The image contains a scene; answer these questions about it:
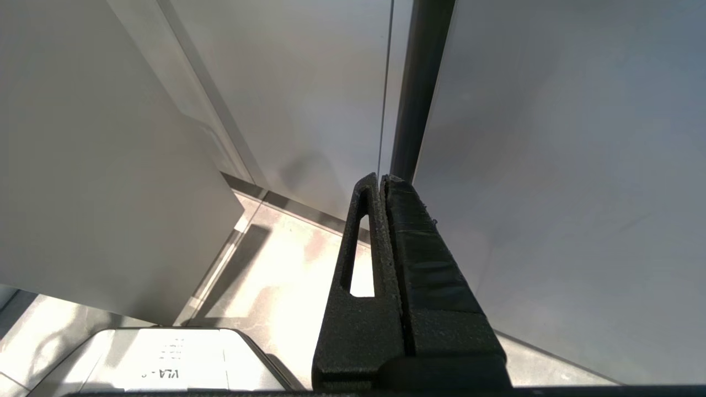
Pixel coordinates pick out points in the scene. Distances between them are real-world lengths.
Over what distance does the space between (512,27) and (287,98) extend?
1.162ft

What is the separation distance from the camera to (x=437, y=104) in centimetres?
27.6

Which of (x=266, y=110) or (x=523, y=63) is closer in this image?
(x=523, y=63)

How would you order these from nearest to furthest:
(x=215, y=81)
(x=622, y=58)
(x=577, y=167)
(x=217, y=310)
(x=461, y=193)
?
(x=622, y=58)
(x=577, y=167)
(x=461, y=193)
(x=215, y=81)
(x=217, y=310)

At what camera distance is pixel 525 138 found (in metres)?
0.266

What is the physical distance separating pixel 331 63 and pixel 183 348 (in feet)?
1.745

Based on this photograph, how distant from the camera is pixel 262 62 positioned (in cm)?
45.5

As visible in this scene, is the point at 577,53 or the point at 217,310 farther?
the point at 217,310

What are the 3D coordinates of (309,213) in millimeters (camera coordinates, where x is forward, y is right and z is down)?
(952, -119, 40)

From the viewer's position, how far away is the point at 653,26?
0.174 meters

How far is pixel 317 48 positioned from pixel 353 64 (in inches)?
1.74

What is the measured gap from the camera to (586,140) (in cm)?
24.5

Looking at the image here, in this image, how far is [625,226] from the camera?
0.987 feet

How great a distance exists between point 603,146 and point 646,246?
0.136 m

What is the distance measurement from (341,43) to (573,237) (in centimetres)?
30.7

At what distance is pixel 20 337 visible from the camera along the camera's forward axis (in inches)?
33.01

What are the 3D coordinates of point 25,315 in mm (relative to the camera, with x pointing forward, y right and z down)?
(858, -799, 286)

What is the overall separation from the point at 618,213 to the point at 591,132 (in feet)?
0.322

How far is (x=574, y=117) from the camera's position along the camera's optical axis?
9.21 inches

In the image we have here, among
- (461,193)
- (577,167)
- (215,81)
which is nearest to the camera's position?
(577,167)

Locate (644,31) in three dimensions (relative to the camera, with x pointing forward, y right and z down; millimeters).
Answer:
(177, 146, -84)

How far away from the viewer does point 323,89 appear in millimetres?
451

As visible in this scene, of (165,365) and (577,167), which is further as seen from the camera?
(165,365)
